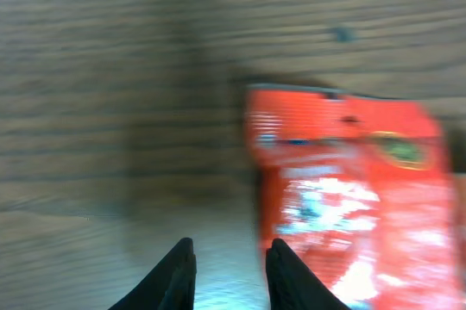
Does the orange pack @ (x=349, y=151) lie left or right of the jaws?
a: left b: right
b
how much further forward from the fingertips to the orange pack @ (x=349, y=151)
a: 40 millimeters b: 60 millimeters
b
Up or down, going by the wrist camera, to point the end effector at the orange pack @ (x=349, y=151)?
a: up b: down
a
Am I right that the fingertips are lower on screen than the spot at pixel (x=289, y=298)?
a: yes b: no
b
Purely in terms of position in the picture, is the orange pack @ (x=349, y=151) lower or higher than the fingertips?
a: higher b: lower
a
